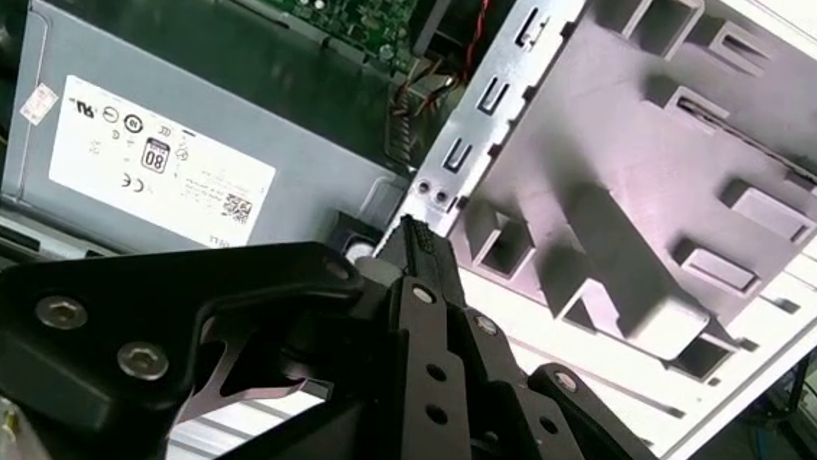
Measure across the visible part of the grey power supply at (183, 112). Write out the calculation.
Actual span: about 16.3 cm
Opposite edges: (12, 125), (386, 98)
Span in pixels = sqrt((386 - 12)^2 + (125 - 98)^2) = 375 px
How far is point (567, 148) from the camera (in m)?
0.354
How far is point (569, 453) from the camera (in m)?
0.092
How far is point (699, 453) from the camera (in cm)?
158.6
